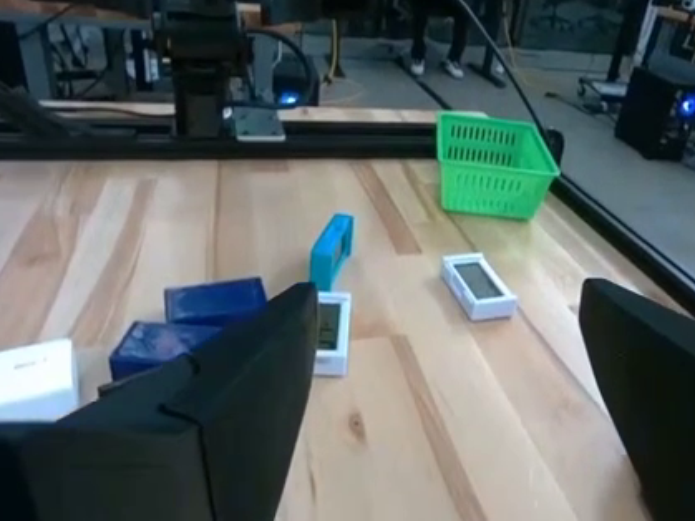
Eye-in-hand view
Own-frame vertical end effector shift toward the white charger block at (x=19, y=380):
down
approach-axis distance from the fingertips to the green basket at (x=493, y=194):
39.2 cm
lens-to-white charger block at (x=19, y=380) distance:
25.5 cm
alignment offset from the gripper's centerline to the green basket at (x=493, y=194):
right 6.7 cm; down 10.2 cm
